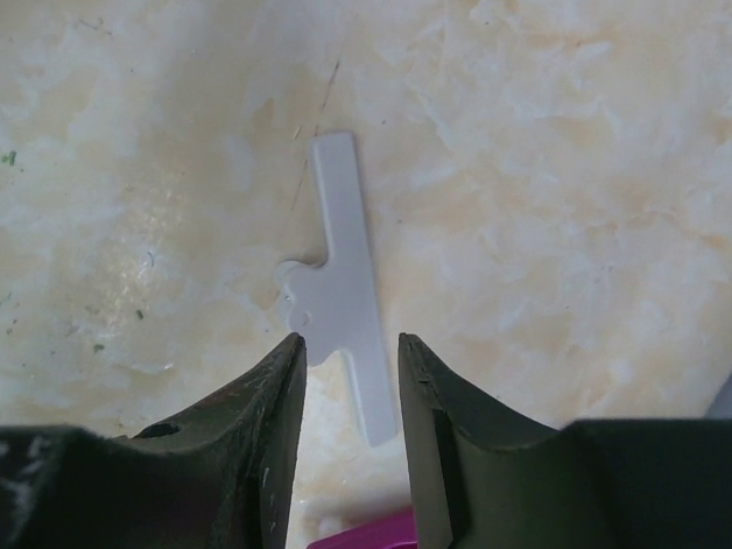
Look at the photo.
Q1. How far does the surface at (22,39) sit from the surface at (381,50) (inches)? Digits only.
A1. 5.6

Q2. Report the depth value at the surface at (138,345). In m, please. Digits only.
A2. 0.207

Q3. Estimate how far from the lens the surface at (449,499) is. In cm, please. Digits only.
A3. 6.9

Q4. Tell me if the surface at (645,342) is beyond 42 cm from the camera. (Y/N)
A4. N

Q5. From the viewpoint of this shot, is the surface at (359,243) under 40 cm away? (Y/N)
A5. Y

